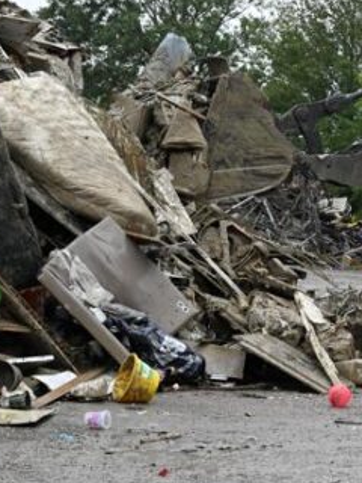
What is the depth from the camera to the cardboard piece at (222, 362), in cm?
1141.4
